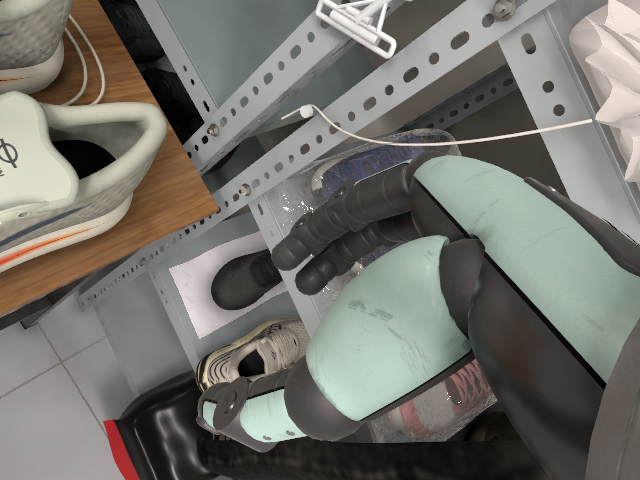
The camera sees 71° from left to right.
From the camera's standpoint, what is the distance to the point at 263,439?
0.106 meters

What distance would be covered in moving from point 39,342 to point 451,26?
3.751ft

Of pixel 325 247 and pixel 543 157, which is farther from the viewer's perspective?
pixel 543 157

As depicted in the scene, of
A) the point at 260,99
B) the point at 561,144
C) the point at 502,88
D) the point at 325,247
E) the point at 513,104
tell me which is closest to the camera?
the point at 325,247

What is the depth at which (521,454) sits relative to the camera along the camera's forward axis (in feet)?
1.126

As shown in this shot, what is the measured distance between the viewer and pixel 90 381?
3.702 feet

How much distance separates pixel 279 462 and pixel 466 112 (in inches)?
24.12

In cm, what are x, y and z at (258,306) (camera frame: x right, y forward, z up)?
(-13.0, 94.7, -14.0)

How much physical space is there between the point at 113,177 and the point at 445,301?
0.310 meters

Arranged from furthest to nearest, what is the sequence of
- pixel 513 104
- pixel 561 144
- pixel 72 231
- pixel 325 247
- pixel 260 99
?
pixel 513 104
pixel 260 99
pixel 72 231
pixel 561 144
pixel 325 247

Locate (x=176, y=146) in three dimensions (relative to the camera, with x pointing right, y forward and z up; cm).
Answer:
(-15.9, 49.7, 10.3)

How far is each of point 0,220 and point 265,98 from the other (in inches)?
12.11

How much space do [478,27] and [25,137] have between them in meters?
0.331

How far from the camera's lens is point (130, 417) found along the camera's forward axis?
1.001m

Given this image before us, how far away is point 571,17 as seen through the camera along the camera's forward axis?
1.194ft

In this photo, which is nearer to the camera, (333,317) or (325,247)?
(333,317)

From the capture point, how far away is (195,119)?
952 millimetres

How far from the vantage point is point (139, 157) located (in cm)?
33.4

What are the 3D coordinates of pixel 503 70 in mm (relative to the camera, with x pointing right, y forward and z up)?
(288, 706, 266)

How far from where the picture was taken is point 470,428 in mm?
698

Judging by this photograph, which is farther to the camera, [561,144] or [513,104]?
[513,104]

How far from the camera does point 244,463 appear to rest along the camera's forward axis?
626 millimetres

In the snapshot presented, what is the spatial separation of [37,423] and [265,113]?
3.142ft
